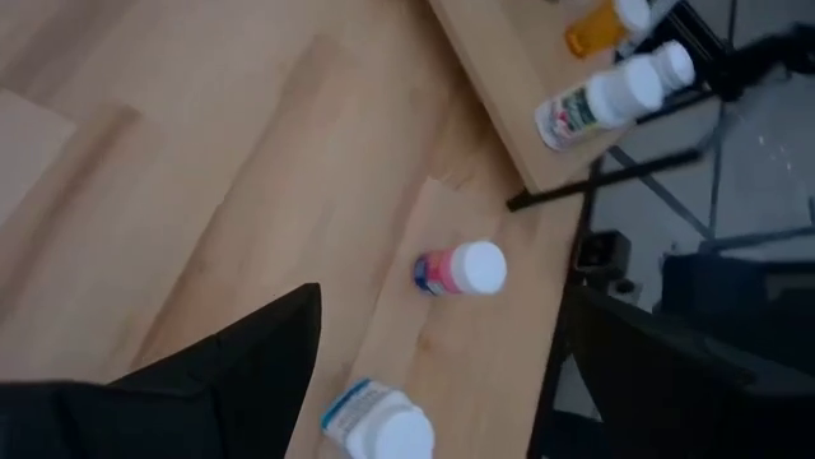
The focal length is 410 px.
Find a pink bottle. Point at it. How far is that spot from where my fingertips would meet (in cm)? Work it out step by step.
Where the fingertips would meet: at (448, 305), depth ≈ 11.0 cm
Pink bottle: at (459, 270), depth ≈ 29.8 cm
Ahead = object depth - fingertip depth = 29.8 - 11.0 = 18.8 cm
Right of the fingertips ≈ 2.5 cm
Down from the fingertips ≈ 0.8 cm
Straight-line distance = √(ahead² + right² + down²) = √(18.8² + 2.5² + 0.8²) = 19.0 cm
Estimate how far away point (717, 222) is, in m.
2.256
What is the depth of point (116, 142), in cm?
26.4
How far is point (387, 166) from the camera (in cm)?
36.0
